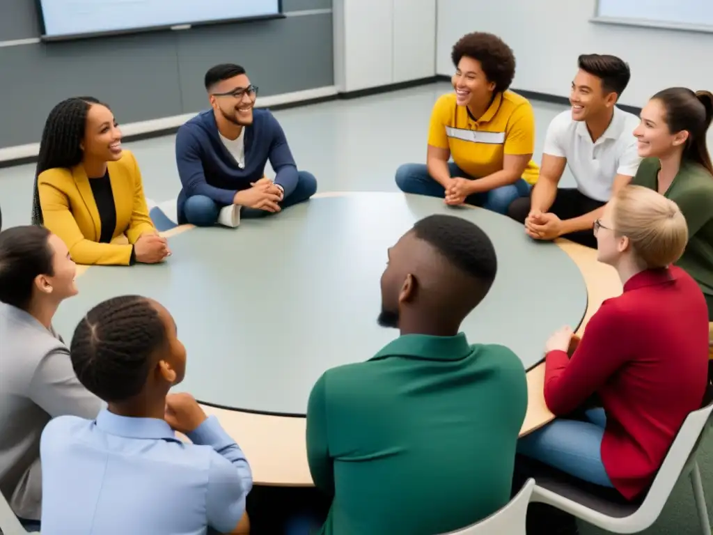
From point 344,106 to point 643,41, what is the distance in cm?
281

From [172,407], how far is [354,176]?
12.8 ft

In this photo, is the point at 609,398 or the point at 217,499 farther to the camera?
the point at 609,398

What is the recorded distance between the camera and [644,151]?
8.14 ft

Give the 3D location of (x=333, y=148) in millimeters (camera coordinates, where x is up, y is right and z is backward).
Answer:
(980, -191, -5910)

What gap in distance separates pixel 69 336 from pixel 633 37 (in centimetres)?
583

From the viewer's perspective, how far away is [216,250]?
2.55 metres

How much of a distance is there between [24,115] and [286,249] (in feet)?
12.7

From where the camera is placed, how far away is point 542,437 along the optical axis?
1744mm

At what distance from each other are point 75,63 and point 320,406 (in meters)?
5.18

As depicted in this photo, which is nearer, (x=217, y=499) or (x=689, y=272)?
(x=217, y=499)

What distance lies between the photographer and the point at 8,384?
59.4 inches

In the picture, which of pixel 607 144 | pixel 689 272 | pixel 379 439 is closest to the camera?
pixel 379 439

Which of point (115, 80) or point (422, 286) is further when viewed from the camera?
point (115, 80)

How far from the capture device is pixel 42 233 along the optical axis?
66.9 inches

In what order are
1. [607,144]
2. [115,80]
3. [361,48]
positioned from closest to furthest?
[607,144]
[115,80]
[361,48]

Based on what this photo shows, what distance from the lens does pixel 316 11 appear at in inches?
277

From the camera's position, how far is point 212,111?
10.2 ft

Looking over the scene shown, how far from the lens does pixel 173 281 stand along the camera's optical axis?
2293 millimetres

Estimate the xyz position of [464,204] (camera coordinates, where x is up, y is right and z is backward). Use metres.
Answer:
(0.26, 0.45, -3.01)

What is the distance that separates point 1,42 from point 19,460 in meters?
4.58

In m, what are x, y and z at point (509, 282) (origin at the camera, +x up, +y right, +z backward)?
(-0.05, 0.48, -2.28)

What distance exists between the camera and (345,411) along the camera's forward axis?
3.97ft
